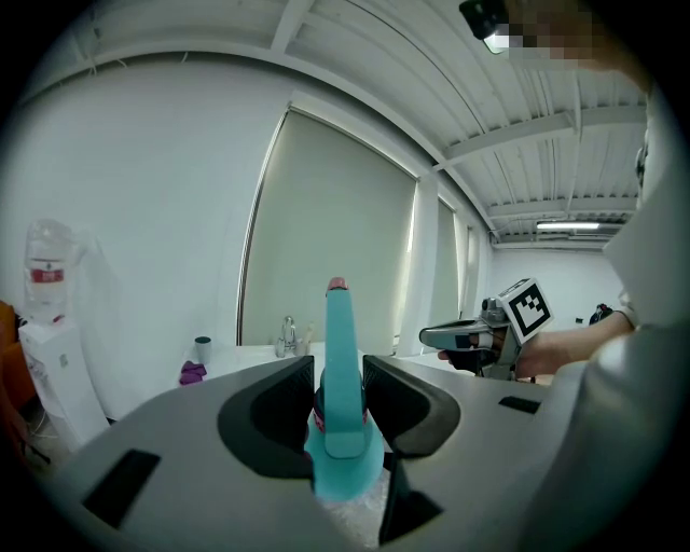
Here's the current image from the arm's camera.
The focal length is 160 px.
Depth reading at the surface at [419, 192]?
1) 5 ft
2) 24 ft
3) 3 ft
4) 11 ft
1
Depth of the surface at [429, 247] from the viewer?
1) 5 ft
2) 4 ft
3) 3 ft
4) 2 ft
1
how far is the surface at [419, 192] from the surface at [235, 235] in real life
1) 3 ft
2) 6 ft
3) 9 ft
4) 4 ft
2
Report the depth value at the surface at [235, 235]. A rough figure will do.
2 ft
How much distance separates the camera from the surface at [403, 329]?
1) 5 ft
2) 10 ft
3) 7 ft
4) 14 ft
1
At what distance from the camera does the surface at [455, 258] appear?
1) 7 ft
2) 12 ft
1
